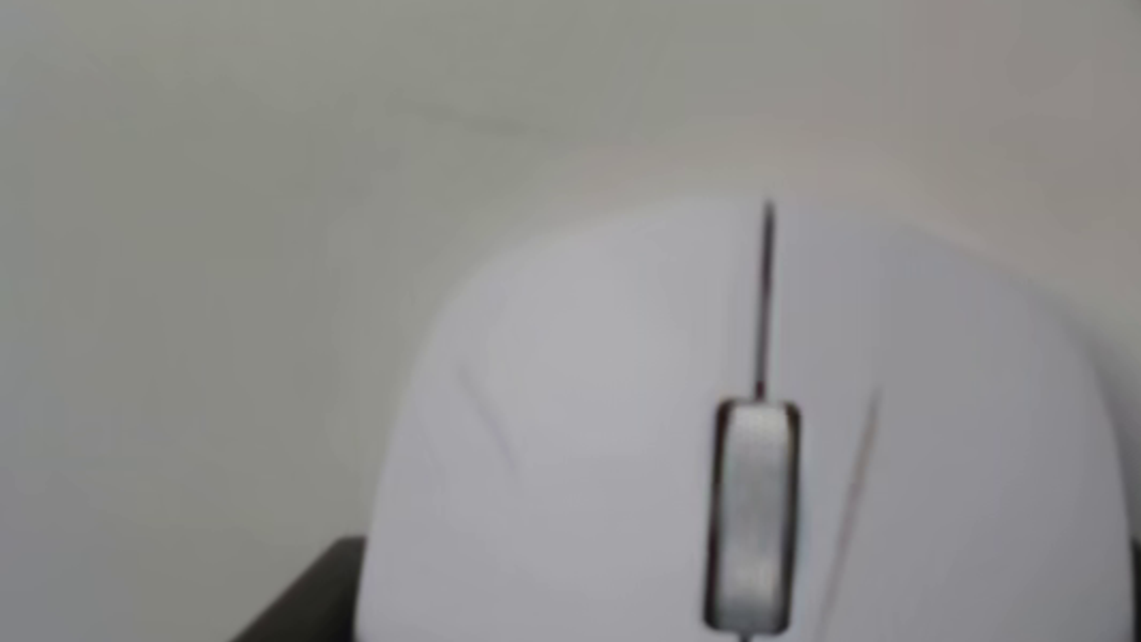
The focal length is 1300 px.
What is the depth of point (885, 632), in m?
0.10
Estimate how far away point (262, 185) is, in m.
0.12
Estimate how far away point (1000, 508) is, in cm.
9.9
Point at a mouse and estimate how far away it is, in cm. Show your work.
Pixel: (754, 480)
Edge pixels: (382, 477), (1120, 477)
Span in pixels = 1120 - 382 = 738 px
Physical span ≈ 5.7 cm
Distance from the camera = focal length · physical span / span in pixels = 1300 · 5.7 / 738 = 10.0 cm
